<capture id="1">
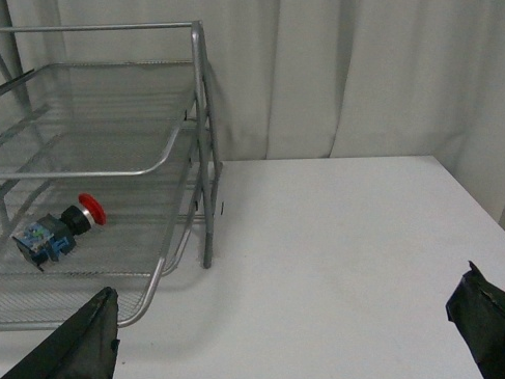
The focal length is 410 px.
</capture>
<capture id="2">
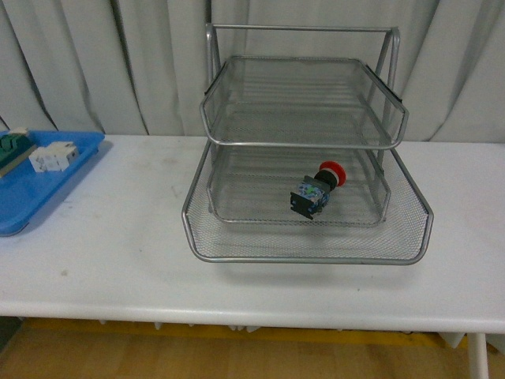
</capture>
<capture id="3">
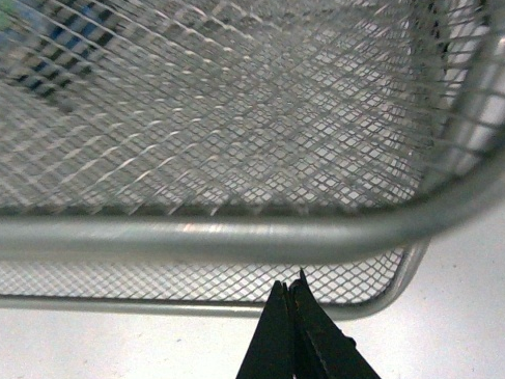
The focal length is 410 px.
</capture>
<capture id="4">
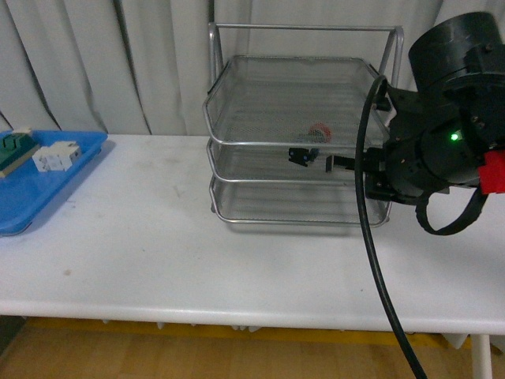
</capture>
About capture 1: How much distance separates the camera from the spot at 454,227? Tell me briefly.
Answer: 576 millimeters.
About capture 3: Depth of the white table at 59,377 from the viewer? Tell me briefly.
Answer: It's roughly 208 millimeters from the lens.
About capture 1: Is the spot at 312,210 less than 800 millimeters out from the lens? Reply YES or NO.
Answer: YES
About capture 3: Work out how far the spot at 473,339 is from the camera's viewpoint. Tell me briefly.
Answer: I'd estimate 181 millimeters.
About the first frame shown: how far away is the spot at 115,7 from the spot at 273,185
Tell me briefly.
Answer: Somewhere around 354 millimeters.
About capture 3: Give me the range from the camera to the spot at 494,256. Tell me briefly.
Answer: Around 187 millimeters.
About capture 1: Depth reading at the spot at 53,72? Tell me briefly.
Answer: Estimated at 635 millimeters.
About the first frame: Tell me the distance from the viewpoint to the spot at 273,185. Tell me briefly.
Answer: Roughly 666 millimeters from the viewpoint.
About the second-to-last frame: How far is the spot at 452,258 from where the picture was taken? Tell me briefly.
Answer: Maybe 189 millimeters.
